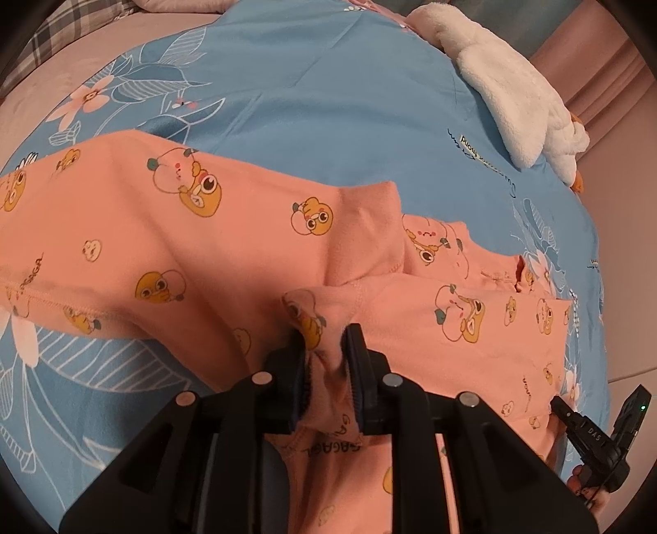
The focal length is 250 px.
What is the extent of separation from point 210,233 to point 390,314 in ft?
0.311

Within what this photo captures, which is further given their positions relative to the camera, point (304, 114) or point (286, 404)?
point (304, 114)

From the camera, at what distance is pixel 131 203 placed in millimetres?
95

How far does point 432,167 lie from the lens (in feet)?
0.725

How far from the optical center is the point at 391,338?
11.7cm

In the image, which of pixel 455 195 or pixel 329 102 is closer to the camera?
pixel 329 102

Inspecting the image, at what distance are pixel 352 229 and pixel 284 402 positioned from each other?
9.0 cm

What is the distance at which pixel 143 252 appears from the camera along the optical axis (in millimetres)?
94

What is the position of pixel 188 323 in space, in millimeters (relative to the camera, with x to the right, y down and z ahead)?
(-59, 23, 92)

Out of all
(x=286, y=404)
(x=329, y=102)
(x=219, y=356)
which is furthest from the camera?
(x=329, y=102)

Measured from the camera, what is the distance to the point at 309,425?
0.087m

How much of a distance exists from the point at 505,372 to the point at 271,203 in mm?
199

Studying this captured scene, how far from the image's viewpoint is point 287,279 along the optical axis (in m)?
0.115

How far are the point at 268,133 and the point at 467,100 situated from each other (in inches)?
15.29

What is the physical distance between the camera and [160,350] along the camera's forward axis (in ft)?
0.285

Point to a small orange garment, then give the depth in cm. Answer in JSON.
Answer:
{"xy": [230, 247], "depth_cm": 11.0}

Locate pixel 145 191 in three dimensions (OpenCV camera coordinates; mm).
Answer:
(-90, -38, 95)

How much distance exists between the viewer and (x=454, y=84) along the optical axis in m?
0.310

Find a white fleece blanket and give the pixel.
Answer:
[513, 94]

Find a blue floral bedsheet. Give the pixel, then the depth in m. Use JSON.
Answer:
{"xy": [312, 103], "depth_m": 0.172}
